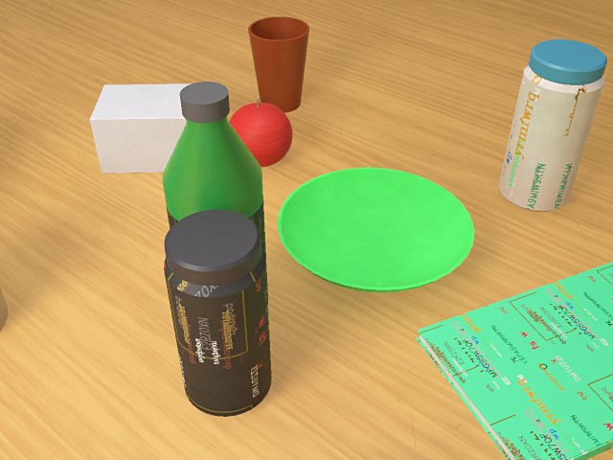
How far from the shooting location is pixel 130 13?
1.044m

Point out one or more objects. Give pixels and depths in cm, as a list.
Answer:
- jar (552,124): 59.5 cm

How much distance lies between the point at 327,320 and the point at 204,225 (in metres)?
0.170

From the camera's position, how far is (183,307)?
0.410 m

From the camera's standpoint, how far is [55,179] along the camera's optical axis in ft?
2.299

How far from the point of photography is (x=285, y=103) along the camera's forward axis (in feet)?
2.624

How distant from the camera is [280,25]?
0.797 metres

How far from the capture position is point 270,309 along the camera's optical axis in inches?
21.97

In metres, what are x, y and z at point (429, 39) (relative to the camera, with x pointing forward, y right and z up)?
(0.972, 0.175, 0.270)

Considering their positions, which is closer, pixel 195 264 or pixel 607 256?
pixel 195 264

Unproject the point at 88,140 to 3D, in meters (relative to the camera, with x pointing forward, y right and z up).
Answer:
(0.760, -0.242, 0.099)

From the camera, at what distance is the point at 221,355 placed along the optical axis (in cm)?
43.0

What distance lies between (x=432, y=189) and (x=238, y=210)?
0.253m

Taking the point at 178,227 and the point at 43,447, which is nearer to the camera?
the point at 178,227

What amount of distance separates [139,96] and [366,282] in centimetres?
31.4

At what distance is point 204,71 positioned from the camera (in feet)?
2.930

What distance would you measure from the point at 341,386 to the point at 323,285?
0.107 metres

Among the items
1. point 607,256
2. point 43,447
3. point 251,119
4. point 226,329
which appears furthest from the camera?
point 251,119
